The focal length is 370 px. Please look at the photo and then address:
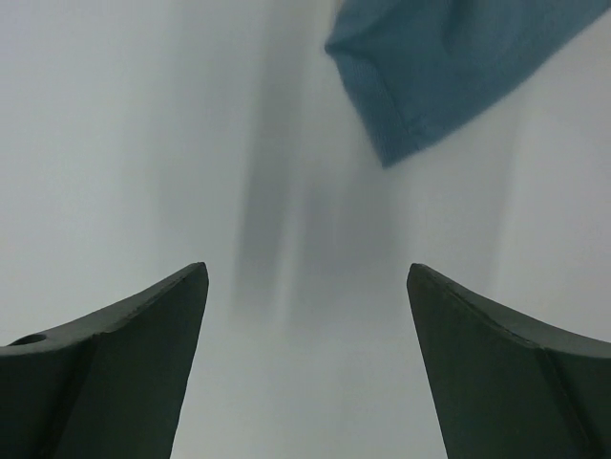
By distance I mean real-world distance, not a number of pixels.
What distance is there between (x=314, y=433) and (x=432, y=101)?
19.6 centimetres

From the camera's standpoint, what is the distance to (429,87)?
7.32 inches

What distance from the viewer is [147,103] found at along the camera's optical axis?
0.215 m

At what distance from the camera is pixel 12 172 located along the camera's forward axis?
0.742ft

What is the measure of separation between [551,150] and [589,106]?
28 mm

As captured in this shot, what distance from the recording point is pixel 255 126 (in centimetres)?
20.9

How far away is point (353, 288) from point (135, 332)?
5.41 inches

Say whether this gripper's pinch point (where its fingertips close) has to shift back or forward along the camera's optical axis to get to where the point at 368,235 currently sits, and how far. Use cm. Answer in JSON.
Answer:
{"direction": "forward", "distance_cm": 5.8}

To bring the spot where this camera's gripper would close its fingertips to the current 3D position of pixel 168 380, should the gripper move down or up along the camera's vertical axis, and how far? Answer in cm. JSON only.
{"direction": "down", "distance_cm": 2.7}

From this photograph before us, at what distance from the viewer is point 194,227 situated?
21.7cm

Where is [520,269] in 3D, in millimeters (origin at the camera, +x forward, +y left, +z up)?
(200, -114, -20)

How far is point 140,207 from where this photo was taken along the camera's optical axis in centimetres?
21.9

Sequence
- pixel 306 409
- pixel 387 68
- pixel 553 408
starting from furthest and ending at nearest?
pixel 306 409 > pixel 387 68 > pixel 553 408

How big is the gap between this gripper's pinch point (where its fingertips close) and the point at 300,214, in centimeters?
6.6

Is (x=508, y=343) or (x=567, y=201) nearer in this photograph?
(x=508, y=343)

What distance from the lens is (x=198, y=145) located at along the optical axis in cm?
21.3

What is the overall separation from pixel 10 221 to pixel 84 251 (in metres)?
0.052

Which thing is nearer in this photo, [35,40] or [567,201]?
[567,201]

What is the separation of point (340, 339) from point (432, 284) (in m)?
0.102

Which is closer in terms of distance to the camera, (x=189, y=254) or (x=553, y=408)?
(x=553, y=408)

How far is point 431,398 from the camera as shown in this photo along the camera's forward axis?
0.690ft

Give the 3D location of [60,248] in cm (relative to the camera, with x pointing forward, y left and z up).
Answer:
(22.7, 15.3, -1.0)

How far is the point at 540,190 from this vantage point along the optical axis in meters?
0.196

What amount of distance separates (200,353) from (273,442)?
69 millimetres

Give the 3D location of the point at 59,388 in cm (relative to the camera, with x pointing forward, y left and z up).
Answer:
(6.4, 4.3, -2.7)

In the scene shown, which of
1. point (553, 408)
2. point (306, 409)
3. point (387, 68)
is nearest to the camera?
point (553, 408)

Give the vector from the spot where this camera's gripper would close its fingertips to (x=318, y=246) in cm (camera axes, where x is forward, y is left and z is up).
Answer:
(6.1, -0.6, 0.9)
